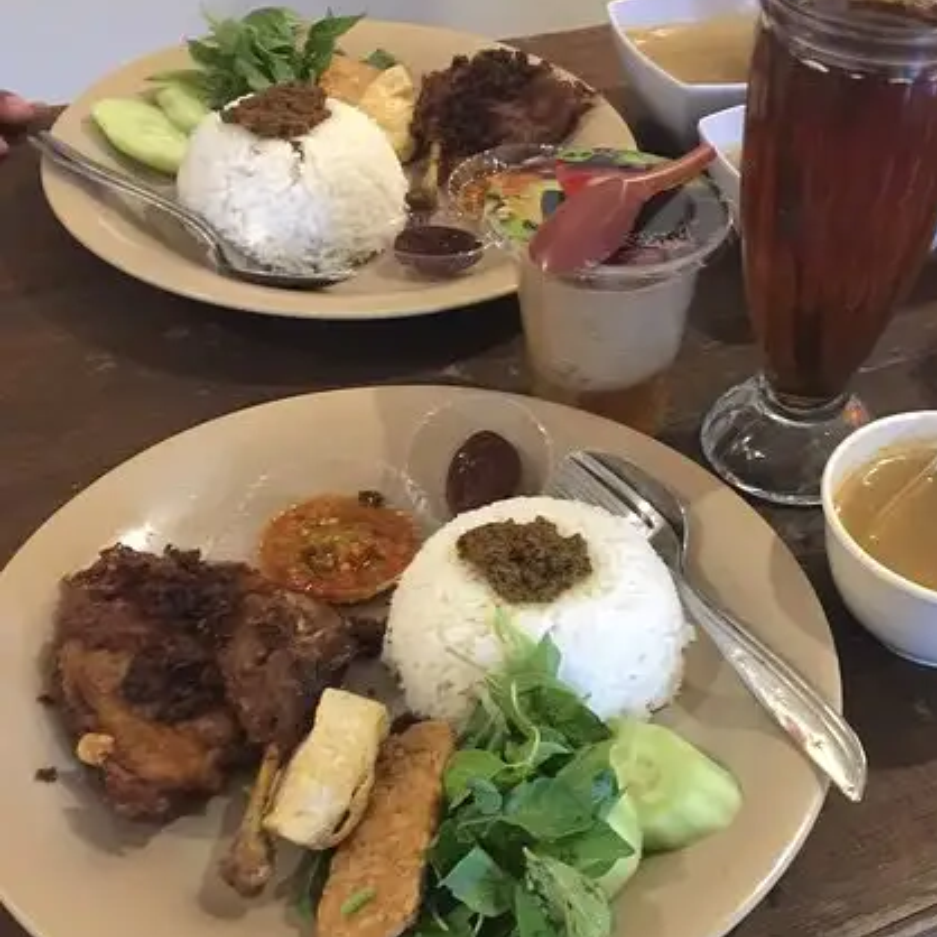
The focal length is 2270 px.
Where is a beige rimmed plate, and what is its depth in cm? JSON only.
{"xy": [227, 292], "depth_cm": 88.4}
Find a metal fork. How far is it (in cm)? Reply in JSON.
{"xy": [725, 628], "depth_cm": 76.6}
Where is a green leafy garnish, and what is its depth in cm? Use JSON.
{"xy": [514, 857], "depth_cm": 68.0}
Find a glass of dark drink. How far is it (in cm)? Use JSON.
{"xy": [841, 180], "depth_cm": 79.2}
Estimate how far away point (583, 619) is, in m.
0.737
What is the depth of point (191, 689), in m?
0.733
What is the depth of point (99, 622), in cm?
73.2
